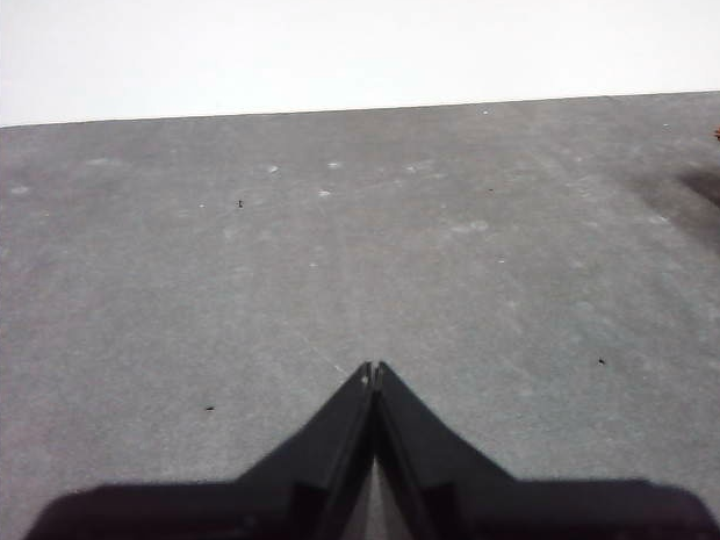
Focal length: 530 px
The point at 51,231 or the point at 98,343, farther from camera?
a) the point at 98,343
b) the point at 51,231
Answer: b) the point at 51,231
So how much further back is the point at 204,240 than the point at 77,369, then?
a) 6.5 cm
b) 23.8 cm
c) 12.4 cm
d) 3.4 cm
Answer: c) 12.4 cm
what's the real distance the point at 77,369 to the point at 98,343
a) 4.7 cm
b) 2.3 cm
c) 1.1 cm
Answer: b) 2.3 cm
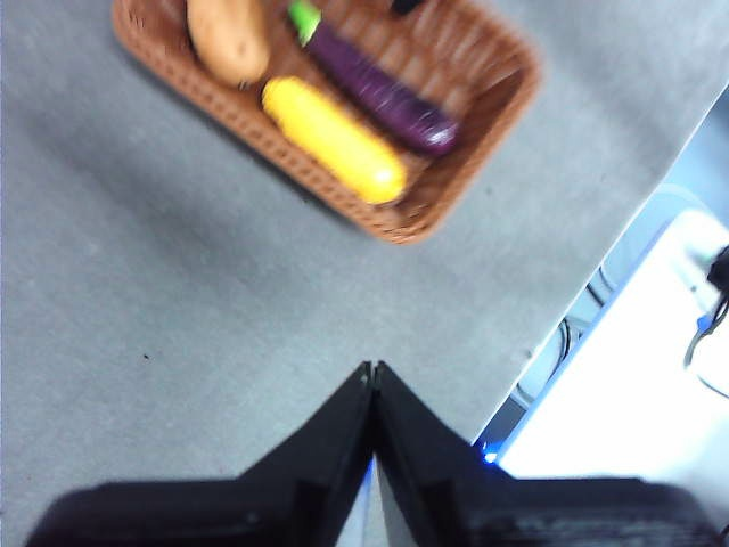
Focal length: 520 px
The point at 699,442 or the point at 644,178, farther from camera?
a) the point at 699,442
b) the point at 644,178
Answer: b) the point at 644,178
So how much further back is the point at 31,207 than the point at 360,375, then?
a) 33.3 cm
b) 18.8 cm
c) 10.6 cm
Answer: a) 33.3 cm
what's the real distance the point at 705,74 to the point at 656,312
a) 30.6 cm
b) 133.6 cm
c) 14.6 cm
d) 63.9 cm
Answer: a) 30.6 cm
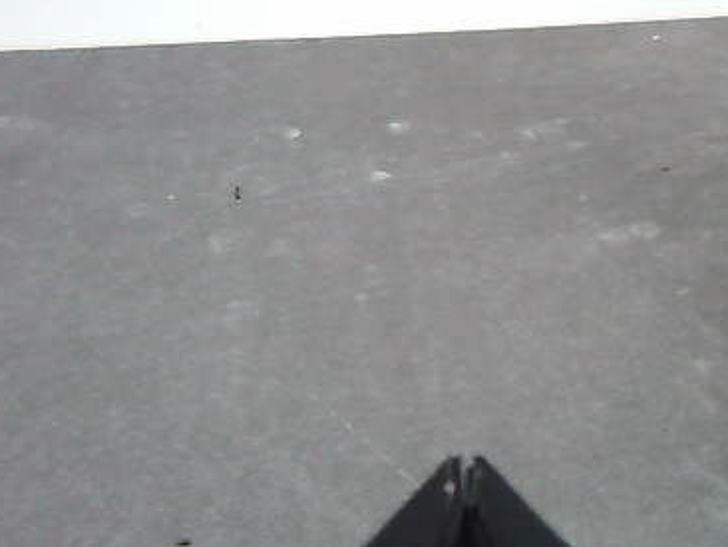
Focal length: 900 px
The point at 72,502 or the point at 180,187, farther from camera?
a) the point at 72,502
b) the point at 180,187
Answer: b) the point at 180,187
So how much further back is the point at 209,106 than the point at 191,392, then?
a) 26.2 cm
b) 17.2 cm
Answer: a) 26.2 cm
what's the real distance the point at 38,351 to the point at 209,106
a) 27.2 cm
b) 101.2 cm
c) 195.3 cm
d) 52.5 cm
Answer: a) 27.2 cm
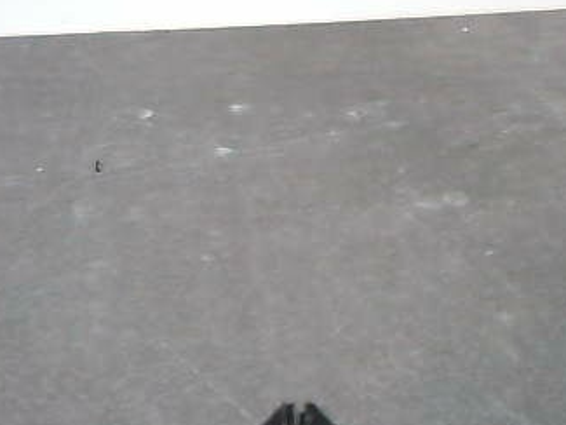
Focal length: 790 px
The point at 518,101 or the point at 30,286, farther from camera?
a) the point at 30,286
b) the point at 518,101
Answer: b) the point at 518,101
So how much further back is the point at 434,220 than the point at 272,300, then?
a) 6.3 cm
b) 9.9 cm
c) 4.0 cm
Answer: a) 6.3 cm
what's the real distance the point at 30,286 to the point at 434,220
a) 10.2 cm
b) 20.8 cm
c) 5.0 cm
Answer: b) 20.8 cm
